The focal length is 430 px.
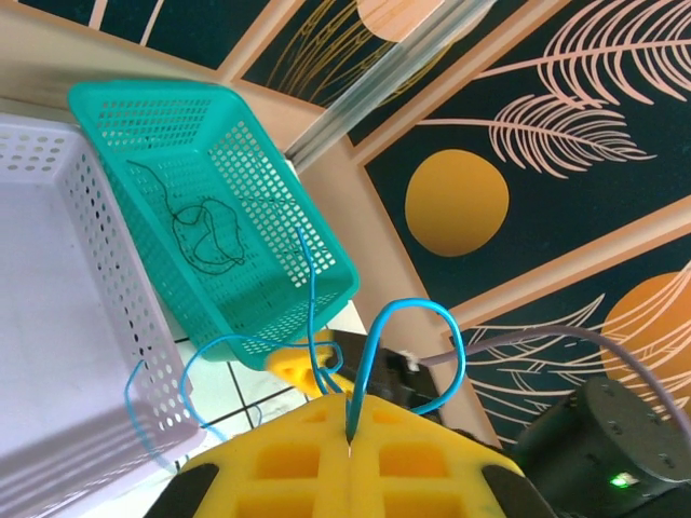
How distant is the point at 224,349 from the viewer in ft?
1.482

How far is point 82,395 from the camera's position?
394mm

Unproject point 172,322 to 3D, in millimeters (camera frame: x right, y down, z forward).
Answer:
(-200, 71, 498)

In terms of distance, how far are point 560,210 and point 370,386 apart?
524 mm

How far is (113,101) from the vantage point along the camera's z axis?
0.469 metres

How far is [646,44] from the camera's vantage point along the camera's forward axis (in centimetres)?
54.2

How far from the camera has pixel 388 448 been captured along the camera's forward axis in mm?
71

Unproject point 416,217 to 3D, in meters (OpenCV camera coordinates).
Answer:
(0.128, -0.078, 0.754)

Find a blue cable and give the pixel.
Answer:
(374, 345)

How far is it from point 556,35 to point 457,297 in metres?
0.416

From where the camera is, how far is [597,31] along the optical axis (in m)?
0.571

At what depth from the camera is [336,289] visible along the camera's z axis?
614mm

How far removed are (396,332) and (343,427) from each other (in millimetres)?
726

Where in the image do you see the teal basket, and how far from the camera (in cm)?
[325, 270], 63.7 cm

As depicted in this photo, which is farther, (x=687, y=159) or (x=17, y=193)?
(x=687, y=159)

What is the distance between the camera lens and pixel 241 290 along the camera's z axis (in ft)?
1.936

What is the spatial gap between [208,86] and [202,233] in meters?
0.200

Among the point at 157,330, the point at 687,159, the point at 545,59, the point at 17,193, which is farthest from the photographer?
the point at 545,59

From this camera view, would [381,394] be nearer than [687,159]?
Yes
